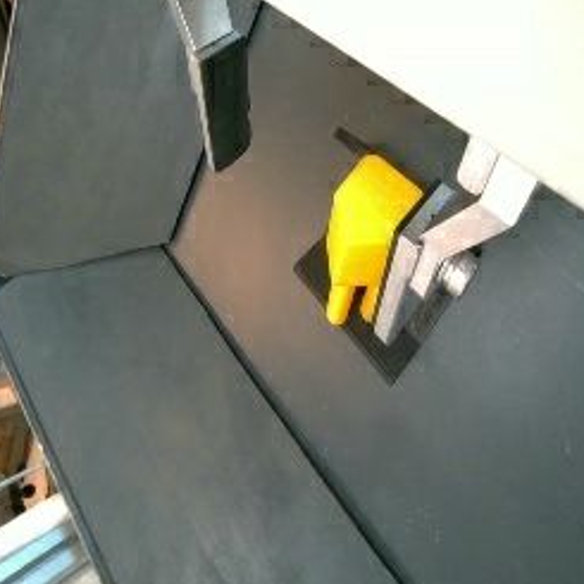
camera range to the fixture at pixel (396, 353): 32 cm
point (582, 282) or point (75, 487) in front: point (582, 282)
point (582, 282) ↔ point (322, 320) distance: 21 cm
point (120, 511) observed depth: 37 cm
